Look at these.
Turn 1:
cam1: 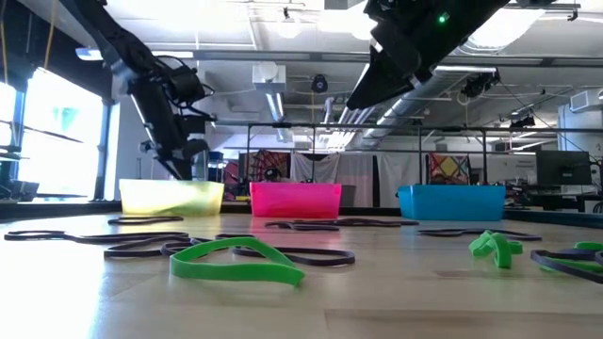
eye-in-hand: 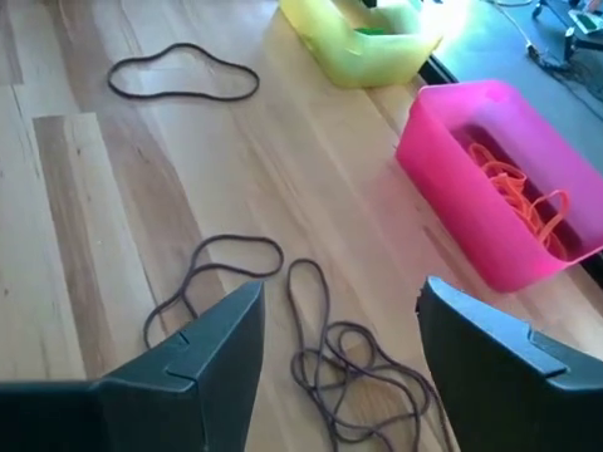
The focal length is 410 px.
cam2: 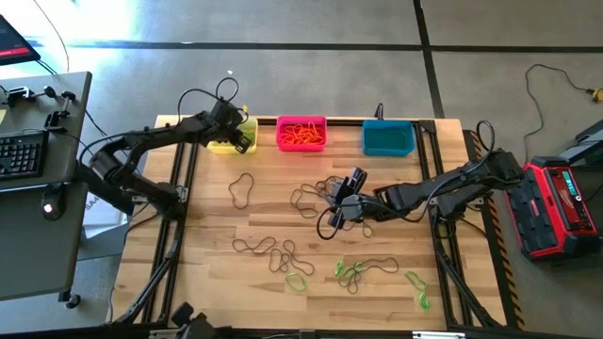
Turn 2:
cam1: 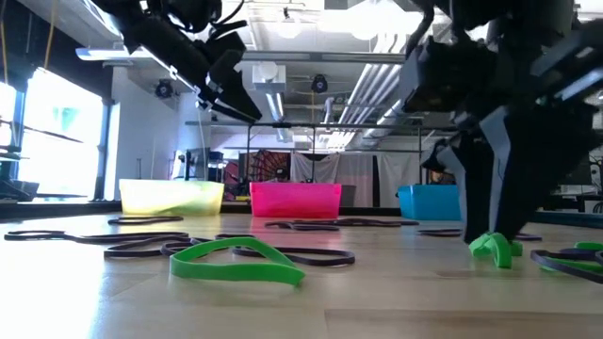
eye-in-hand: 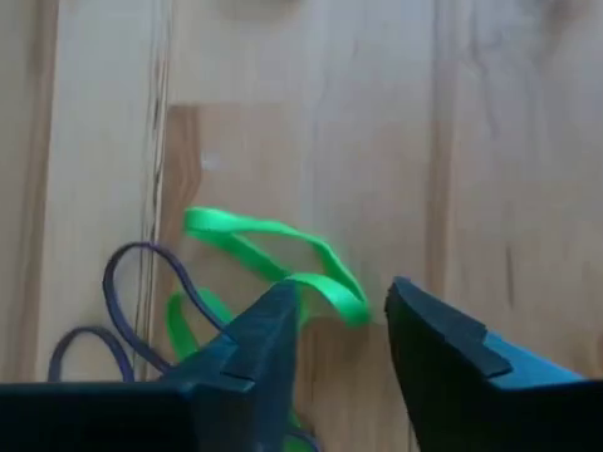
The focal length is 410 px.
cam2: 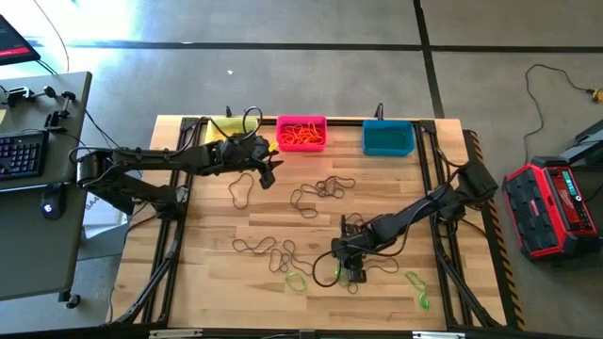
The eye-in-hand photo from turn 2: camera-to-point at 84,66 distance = 13.8 cm
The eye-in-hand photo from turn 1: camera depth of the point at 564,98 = 242.8 cm
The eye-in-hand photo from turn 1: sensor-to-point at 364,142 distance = 39.3 cm
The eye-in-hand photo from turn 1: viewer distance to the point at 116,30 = 39.1 cm
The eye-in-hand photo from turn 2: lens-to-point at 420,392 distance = 8.1 cm
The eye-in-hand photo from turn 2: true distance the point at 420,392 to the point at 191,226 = 7.9 cm
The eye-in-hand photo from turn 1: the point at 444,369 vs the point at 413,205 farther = the point at 413,205
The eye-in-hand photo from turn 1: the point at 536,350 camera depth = 6.6 cm
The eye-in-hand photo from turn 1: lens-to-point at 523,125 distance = 39.0 cm
